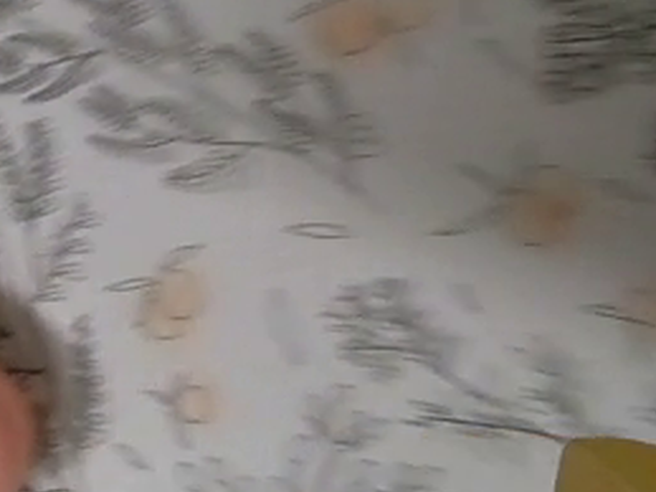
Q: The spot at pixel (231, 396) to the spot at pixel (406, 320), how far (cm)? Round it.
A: 4
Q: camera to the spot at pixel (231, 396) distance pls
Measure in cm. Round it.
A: 19
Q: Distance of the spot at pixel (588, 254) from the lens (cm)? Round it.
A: 18
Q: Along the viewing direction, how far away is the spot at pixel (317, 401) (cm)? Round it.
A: 19
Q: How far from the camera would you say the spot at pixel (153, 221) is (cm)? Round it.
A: 19
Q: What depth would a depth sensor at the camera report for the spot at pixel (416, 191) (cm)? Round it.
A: 18
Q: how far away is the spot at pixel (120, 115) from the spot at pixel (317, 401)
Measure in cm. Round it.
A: 7
